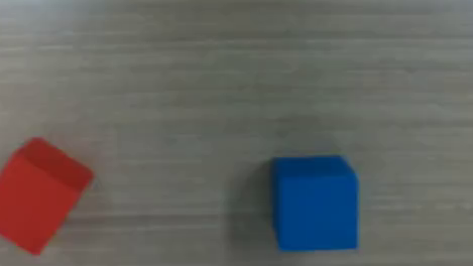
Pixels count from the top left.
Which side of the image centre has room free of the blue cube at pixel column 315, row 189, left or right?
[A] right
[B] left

B

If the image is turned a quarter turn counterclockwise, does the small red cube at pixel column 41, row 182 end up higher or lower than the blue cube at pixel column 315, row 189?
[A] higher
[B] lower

B

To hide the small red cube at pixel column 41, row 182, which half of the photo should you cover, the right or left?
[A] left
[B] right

A

